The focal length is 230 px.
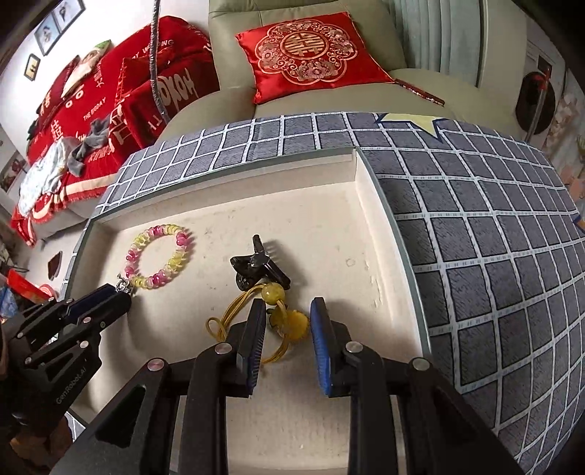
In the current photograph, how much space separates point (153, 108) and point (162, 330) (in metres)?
0.754

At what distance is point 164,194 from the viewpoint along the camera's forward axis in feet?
0.579

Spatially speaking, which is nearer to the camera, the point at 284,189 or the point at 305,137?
the point at 284,189

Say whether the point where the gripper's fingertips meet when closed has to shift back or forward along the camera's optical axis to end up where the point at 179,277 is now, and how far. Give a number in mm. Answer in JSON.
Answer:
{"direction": "forward", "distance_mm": 30}

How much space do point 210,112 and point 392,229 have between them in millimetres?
546

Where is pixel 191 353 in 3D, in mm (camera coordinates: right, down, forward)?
(-62, 69, 128)

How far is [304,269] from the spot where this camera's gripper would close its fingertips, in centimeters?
3.0

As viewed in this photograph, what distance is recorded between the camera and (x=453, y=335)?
10.4cm

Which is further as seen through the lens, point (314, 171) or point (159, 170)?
point (159, 170)

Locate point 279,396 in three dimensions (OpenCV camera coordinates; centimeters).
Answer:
(-0.4, 8.3, 10.8)

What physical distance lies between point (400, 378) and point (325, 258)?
0.310 ft

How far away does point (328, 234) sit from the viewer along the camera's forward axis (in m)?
0.156

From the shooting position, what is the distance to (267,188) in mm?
179

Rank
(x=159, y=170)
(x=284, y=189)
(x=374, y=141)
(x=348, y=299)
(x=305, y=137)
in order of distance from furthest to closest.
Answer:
(x=159, y=170), (x=305, y=137), (x=374, y=141), (x=284, y=189), (x=348, y=299)

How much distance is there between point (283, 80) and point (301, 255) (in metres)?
0.590

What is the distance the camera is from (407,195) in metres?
0.162

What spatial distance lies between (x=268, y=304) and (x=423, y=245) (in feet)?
0.375

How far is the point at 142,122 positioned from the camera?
0.538 metres

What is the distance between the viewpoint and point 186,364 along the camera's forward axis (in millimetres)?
70

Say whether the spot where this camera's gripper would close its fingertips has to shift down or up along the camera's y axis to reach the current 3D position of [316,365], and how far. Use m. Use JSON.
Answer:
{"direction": "down", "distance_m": 0.029}

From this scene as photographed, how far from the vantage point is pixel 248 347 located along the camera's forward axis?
0.254ft

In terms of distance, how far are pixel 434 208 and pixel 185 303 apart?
205 millimetres

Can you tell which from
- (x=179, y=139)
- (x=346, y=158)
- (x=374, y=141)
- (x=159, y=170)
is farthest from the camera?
(x=179, y=139)

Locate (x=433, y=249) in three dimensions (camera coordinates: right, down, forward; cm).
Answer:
(10.4, 0.0, 13.5)

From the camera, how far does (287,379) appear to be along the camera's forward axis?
11.2cm

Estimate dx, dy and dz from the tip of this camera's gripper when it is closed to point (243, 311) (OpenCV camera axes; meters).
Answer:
(-0.028, 0.002, 0.008)

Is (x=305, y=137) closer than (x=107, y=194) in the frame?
Yes
